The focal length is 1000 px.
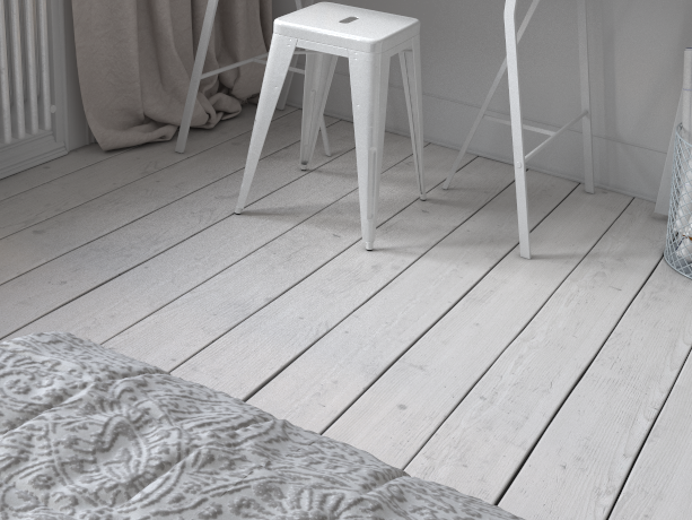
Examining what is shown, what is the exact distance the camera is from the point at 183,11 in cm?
306

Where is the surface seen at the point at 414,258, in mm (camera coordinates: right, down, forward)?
(176, -5, 2553)

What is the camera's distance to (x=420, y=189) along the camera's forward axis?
114 inches

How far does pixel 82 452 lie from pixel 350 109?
2723 millimetres

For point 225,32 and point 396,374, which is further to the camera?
point 225,32

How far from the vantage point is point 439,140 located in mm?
3329

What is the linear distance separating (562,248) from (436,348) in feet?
2.22

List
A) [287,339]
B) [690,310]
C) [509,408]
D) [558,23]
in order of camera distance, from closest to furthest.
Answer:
1. [509,408]
2. [287,339]
3. [690,310]
4. [558,23]

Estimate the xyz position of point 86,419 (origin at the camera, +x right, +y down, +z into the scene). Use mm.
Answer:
(-225, 138, 879)

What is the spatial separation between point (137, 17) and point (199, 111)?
0.35 m

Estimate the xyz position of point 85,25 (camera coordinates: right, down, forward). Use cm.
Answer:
(-74, -67, 284)

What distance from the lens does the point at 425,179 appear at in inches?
120

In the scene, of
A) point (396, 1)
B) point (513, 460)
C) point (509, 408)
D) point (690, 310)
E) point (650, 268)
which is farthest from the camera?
point (396, 1)

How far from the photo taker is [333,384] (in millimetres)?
2016

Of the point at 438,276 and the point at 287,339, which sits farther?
the point at 438,276

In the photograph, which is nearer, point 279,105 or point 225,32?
point 225,32

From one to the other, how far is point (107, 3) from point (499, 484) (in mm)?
1823

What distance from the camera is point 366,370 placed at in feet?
6.80

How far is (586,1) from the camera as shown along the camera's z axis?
292 centimetres

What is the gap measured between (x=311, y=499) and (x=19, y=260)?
1747 mm

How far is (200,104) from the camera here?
3.15 m

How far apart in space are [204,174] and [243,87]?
53 cm

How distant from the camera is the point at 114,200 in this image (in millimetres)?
2719
